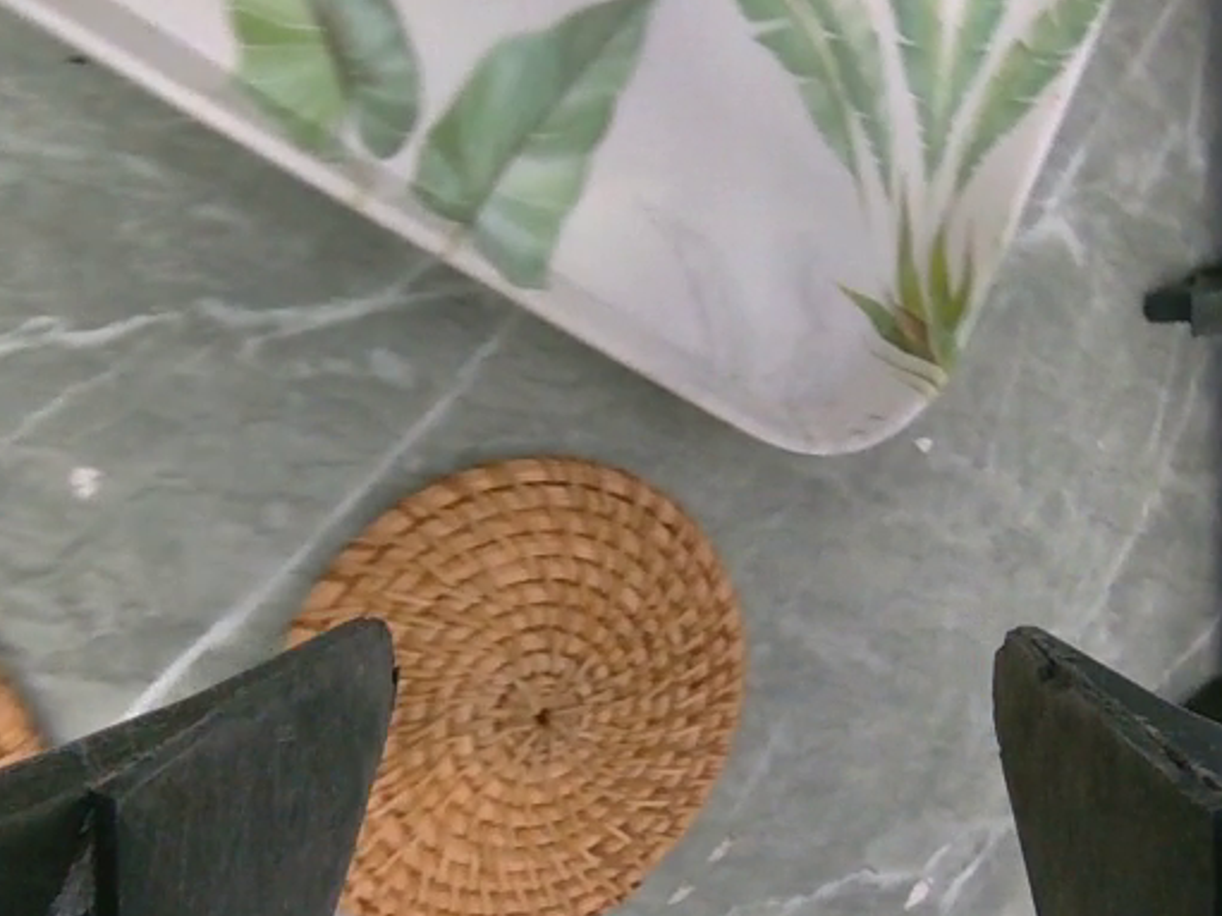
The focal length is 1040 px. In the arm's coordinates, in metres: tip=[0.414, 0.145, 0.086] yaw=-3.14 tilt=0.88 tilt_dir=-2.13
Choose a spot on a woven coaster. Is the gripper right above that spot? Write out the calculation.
Woven coaster: pixel (539, 575)
Spot straight below the gripper: (510, 558)
Offset right in the image ≈ 0.006 m
Offset up in the image ≈ -0.005 m
Image right, in the arm's axes = (cos(yaw), sin(yaw)) = (cos(-3.14), sin(-3.14)) = (-1.000, -0.002)
Image up, in the arm's axes = (-sin(yaw), cos(yaw)) = (0.002, -1.000)
Move = offset right · image right + offset up · image up = 0.006 · (-1.000, -0.002) + (-0.005) · (0.002, -1.000) = (-0.006, 0.005) m
Goal = tip + move = (0.414, 0.145) + (-0.006, 0.005) = (0.408, 0.150) m
Length of the move = √((-0.006)² + 0.005²) = 0.008 m
Lined up (within 0.02 m)? 0.008 < 0.02, so yes
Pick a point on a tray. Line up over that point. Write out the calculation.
Tray: pixel (709, 135)
Spot straight below the gripper: (510, 558)
Offset right in the image ≈ 0.046 m
Offset up in the image ≈ 0.086 m
Image right, in the arm's axes = (cos(yaw), sin(yaw)) = (cos(-3.14), sin(-3.14)) = (-1.000, -0.002)
Image up, in the arm's axes = (-sin(yaw), cos(yaw)) = (0.002, -1.000)
Move = offset right · image right + offset up · image up = 0.046 · (-1.000, -0.002) + 0.086 · (0.002, -1.000) = (-0.046, -0.086) m
Goal = tip + move = (0.414, 0.145) + (-0.046, -0.086) = (0.368, 0.059) m
Length of the move = √((-0.046)² + (-0.086)²) = 0.098 m
Lined up already (within 0.02 m)? 0.098 ≥ 0.02, so no
